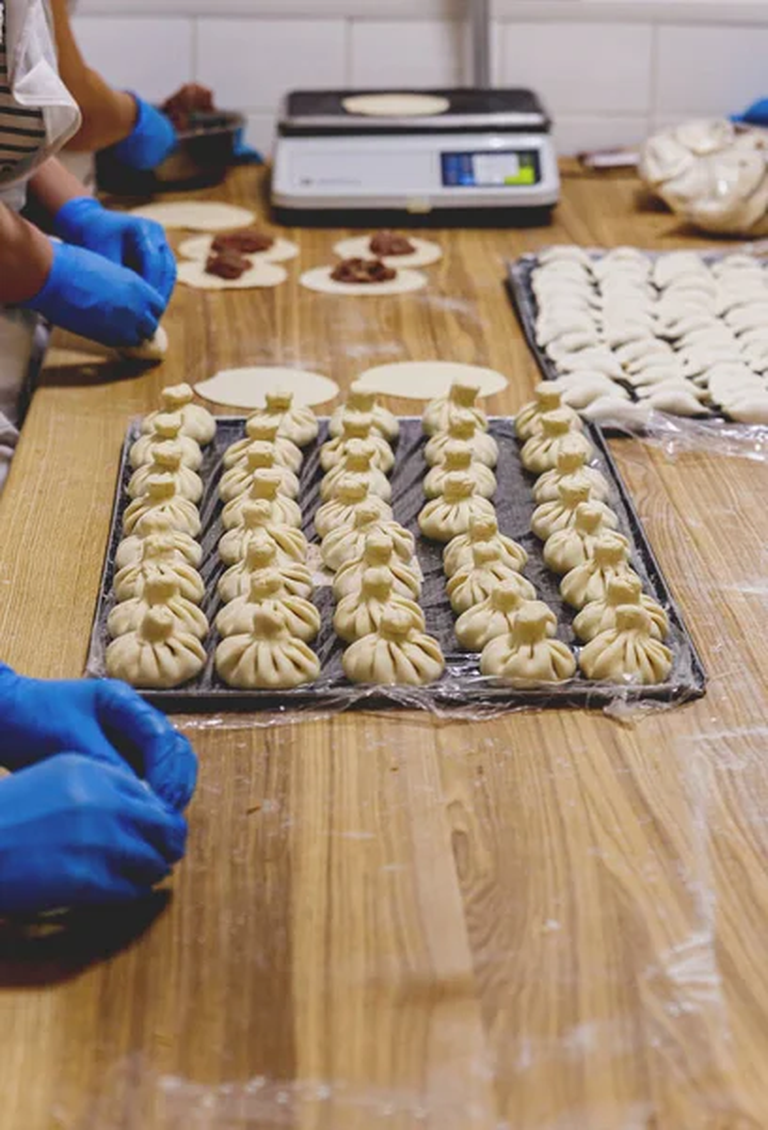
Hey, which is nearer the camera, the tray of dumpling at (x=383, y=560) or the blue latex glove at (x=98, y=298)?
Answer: the tray of dumpling
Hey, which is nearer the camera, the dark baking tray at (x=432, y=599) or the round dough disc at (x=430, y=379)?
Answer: the dark baking tray
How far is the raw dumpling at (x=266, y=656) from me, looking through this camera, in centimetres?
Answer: approximately 155.4 cm
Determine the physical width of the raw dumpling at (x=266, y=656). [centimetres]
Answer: approximately 7.0 cm
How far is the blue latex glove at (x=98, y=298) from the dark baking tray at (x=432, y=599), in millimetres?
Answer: approximately 528 mm
